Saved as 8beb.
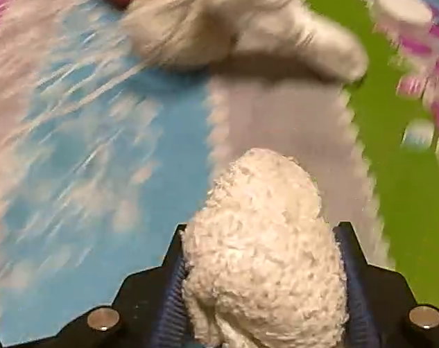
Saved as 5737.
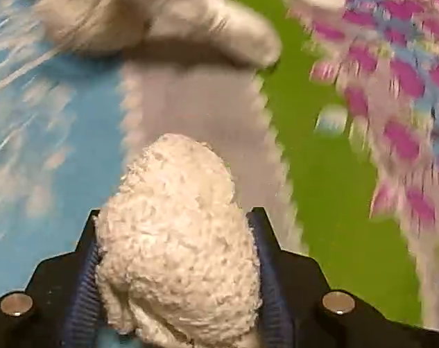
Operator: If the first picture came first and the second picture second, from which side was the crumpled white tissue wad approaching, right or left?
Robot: Right.
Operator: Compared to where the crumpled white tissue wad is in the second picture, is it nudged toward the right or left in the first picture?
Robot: Right.
